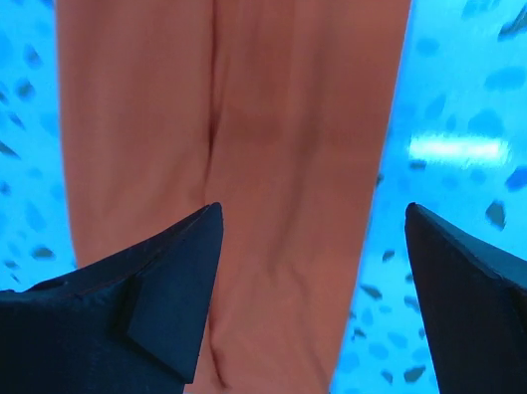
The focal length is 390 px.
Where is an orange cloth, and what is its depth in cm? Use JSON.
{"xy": [230, 51], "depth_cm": 22.0}
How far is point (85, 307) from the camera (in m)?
0.06
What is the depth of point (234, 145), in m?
0.24
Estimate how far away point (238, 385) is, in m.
0.31
